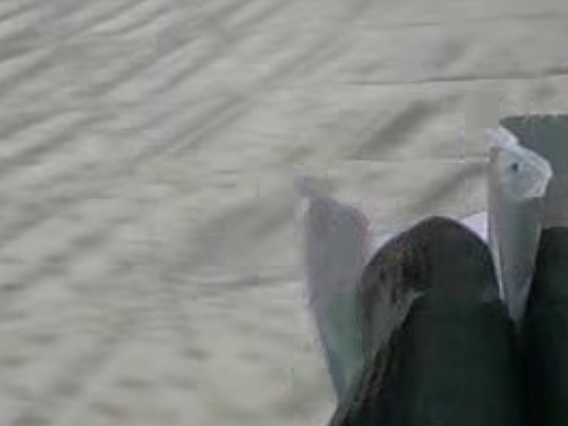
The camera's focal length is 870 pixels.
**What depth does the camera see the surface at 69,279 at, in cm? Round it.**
It's 36 cm away.

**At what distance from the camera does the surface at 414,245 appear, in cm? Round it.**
9 cm, roughly.

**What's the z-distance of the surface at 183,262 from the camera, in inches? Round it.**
Estimated at 15 in.

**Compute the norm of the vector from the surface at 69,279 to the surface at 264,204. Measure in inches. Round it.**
Estimated: 4 in.

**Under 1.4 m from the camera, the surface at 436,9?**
yes

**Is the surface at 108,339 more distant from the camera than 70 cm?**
no

